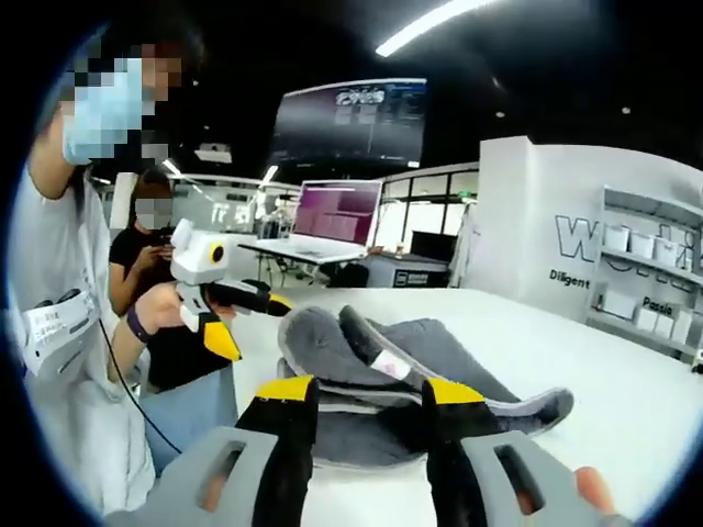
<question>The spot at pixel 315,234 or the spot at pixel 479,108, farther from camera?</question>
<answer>the spot at pixel 479,108</answer>
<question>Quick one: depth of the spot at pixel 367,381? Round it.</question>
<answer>20 centimetres</answer>
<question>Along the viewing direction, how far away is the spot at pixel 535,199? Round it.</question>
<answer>216 centimetres</answer>
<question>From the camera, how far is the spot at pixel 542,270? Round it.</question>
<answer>215 centimetres</answer>
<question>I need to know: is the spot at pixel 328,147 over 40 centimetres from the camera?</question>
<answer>yes</answer>
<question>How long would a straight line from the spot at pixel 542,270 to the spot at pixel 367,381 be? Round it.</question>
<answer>284 centimetres</answer>
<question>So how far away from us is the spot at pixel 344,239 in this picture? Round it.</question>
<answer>78 centimetres</answer>
